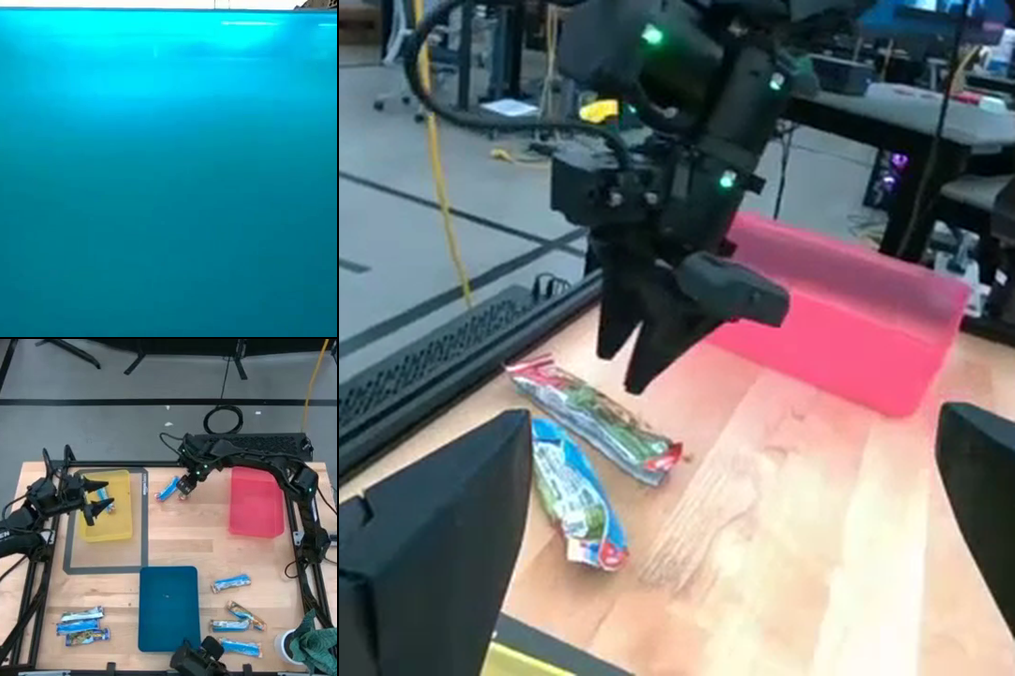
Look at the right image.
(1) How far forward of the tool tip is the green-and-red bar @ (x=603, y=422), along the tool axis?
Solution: 10.9in
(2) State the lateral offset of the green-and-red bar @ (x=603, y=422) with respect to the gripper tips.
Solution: 2.1in to the left
